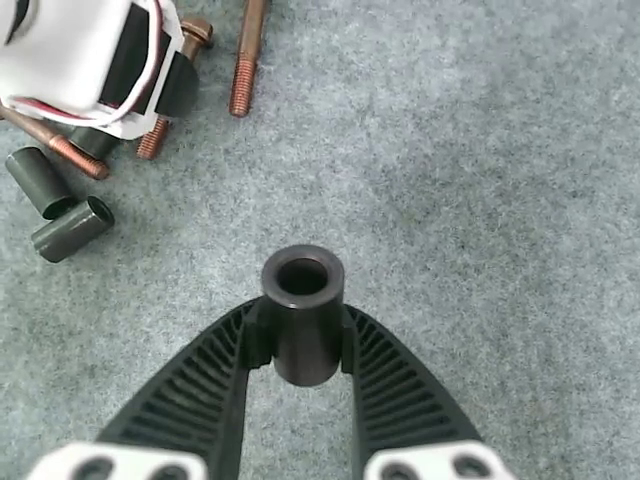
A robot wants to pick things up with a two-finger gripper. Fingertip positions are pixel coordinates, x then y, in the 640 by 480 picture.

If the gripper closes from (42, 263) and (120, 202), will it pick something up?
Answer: Yes

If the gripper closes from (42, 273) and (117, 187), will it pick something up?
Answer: Yes

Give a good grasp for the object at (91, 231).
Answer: [[27, 268], [134, 195]]

